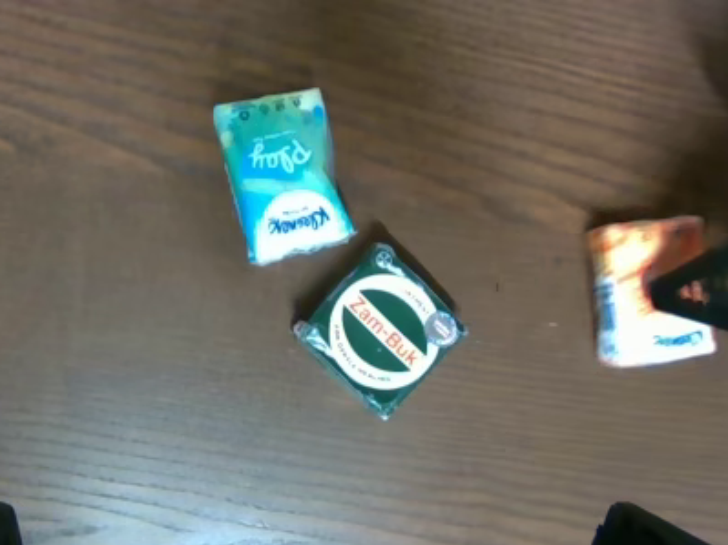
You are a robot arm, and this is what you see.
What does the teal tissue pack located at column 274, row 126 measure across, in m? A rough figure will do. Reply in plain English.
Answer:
The width of the teal tissue pack located at column 274, row 126 is 0.05 m.
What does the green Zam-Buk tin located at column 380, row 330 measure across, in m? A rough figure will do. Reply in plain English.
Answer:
The width of the green Zam-Buk tin located at column 380, row 330 is 0.06 m.
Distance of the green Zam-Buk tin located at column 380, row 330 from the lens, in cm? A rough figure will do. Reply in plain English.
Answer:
In camera coordinates, the green Zam-Buk tin located at column 380, row 330 has a depth of 29 cm.
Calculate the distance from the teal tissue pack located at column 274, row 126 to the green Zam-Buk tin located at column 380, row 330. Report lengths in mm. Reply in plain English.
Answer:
The Euclidean distance from the teal tissue pack located at column 274, row 126 to the green Zam-Buk tin located at column 380, row 330 measures 109 mm.
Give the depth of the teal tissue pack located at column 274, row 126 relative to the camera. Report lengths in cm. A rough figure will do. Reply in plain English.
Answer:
Looking through the camera, the teal tissue pack located at column 274, row 126 is about 27 cm away.
